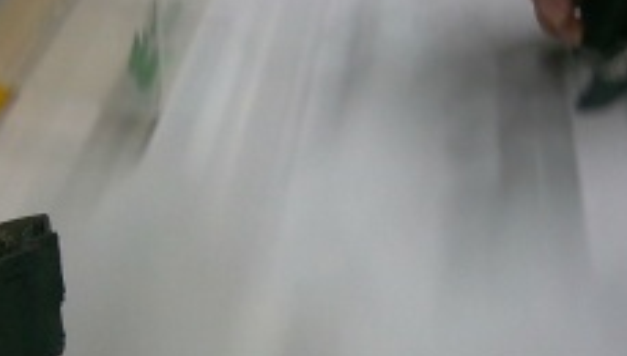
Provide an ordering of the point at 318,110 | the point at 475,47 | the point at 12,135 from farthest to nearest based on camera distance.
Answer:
1. the point at 475,47
2. the point at 318,110
3. the point at 12,135

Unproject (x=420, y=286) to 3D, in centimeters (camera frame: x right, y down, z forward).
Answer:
(4.3, 4.4, 24.2)

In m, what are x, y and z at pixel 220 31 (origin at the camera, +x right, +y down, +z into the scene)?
(-0.051, -0.079, 0.325)

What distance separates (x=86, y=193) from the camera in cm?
24.9

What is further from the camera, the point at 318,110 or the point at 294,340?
the point at 318,110

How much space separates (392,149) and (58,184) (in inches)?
5.97

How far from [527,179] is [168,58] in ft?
0.57

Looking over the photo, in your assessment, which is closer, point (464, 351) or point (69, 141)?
point (464, 351)

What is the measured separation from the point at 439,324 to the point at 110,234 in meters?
0.14

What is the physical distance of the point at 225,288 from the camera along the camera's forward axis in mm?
229

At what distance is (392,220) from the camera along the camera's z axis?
0.857ft

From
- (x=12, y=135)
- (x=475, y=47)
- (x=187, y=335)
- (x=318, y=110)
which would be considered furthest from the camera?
(x=475, y=47)

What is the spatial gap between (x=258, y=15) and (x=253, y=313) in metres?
0.18

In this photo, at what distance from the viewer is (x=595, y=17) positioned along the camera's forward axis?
0.30 m

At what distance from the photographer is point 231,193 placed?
0.850ft

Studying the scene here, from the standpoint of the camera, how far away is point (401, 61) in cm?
32.9

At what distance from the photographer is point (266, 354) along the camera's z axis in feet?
0.71

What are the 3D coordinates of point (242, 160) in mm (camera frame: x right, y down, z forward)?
(-33, -8, 271)

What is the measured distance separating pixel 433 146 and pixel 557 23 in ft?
0.28

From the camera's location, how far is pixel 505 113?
1.028ft

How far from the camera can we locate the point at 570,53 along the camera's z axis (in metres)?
0.35

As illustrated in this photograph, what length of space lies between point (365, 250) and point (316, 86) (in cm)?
9.9

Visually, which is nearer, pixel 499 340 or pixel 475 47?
pixel 499 340
